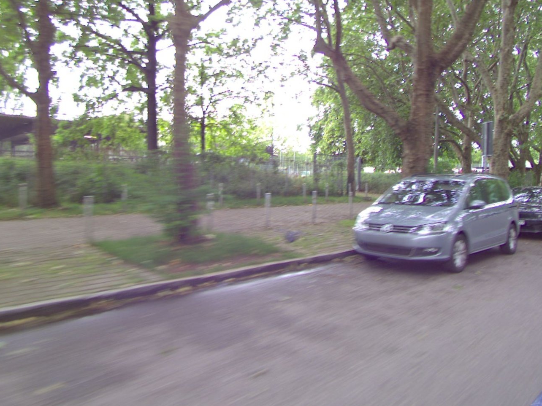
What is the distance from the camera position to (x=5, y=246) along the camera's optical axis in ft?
23.1

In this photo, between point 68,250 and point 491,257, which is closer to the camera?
point 68,250

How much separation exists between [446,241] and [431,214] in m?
0.50

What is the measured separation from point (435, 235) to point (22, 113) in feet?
203

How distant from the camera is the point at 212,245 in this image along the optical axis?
7559mm

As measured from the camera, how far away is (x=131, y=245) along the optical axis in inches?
286

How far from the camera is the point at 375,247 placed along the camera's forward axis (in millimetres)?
7824

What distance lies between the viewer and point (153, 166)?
7449mm

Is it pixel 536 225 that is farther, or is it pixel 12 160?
pixel 12 160

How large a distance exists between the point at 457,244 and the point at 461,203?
81cm

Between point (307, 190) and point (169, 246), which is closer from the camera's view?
point (169, 246)

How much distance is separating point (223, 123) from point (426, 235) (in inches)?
923

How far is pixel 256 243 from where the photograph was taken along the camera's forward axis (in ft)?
26.6

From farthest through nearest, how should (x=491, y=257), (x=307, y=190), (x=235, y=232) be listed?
(x=307, y=190) → (x=235, y=232) → (x=491, y=257)

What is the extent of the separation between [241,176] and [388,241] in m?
16.5

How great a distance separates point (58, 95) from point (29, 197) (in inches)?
539

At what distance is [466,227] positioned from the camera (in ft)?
25.4

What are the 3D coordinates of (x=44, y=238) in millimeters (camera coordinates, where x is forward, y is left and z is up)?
(7921, 4507, -701)

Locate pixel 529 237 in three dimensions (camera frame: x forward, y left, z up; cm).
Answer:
(1230, -692, -87)

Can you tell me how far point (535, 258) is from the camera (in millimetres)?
8947

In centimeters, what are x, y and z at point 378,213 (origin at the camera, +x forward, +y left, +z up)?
(801, -194, -17)

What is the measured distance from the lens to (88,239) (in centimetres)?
765

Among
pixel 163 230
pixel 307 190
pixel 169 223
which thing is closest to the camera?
pixel 169 223
